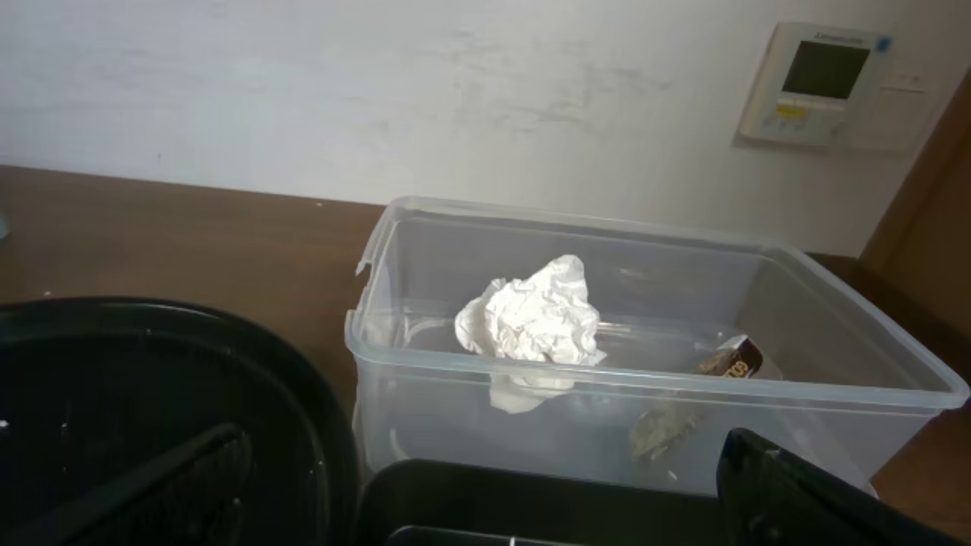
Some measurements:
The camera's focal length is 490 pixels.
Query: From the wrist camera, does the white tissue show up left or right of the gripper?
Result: right
